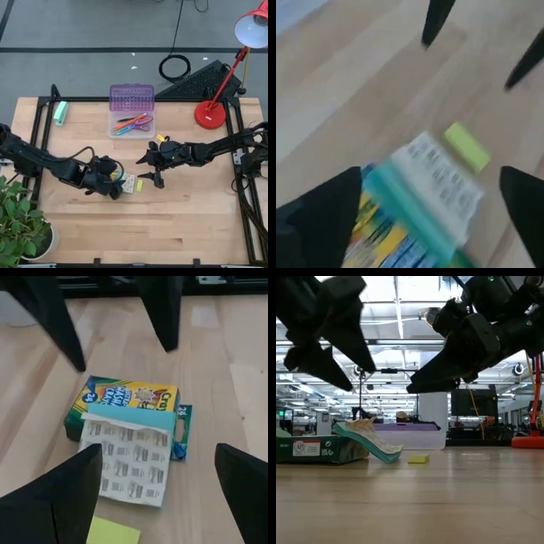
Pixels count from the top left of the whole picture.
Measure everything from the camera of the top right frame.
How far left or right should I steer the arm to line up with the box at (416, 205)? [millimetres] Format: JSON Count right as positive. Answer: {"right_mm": -6}
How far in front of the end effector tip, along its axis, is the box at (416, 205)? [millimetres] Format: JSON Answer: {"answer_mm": 40}
